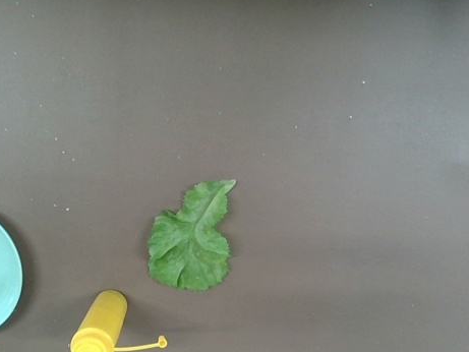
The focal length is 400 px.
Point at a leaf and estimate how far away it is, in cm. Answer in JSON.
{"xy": [187, 249], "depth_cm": 54.4}
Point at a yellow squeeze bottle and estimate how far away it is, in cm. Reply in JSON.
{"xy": [95, 341], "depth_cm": 42.1}
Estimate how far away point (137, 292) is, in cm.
56.5
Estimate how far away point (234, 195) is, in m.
0.539
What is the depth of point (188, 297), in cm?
56.6
